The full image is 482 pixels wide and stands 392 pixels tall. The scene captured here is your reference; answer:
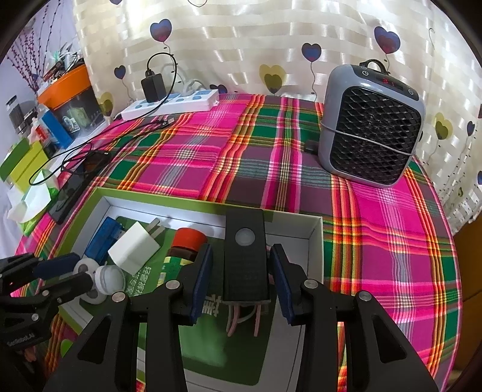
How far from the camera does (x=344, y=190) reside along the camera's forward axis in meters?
0.183

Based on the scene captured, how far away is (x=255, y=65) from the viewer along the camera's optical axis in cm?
33.0

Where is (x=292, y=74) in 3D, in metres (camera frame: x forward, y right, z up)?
(0.324, 0.114, 0.279)

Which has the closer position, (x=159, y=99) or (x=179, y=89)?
(x=159, y=99)

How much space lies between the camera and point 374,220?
15.9cm

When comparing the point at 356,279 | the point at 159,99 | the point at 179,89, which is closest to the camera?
the point at 356,279

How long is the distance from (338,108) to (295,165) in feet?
0.289

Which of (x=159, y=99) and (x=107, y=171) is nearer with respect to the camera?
(x=107, y=171)

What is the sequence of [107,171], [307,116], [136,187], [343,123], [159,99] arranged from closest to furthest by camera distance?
[343,123] → [136,187] → [107,171] → [307,116] → [159,99]

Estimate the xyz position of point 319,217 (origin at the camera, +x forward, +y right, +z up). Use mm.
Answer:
(128, 59, -12)

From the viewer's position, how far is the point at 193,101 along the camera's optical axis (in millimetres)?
327

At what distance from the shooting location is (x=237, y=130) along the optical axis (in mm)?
280

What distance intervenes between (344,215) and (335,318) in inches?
5.35

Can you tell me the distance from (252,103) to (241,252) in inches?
13.32

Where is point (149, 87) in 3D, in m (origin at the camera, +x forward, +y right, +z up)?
(0.329, -0.207, 0.262)

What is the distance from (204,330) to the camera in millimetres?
113

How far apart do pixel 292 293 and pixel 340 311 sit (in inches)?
0.97

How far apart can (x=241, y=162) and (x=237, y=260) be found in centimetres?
14.5

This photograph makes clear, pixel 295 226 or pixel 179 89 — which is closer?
pixel 295 226

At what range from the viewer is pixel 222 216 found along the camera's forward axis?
15.3 cm

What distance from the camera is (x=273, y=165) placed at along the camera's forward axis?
219mm

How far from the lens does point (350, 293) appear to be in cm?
12.0

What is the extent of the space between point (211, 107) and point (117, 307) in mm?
375
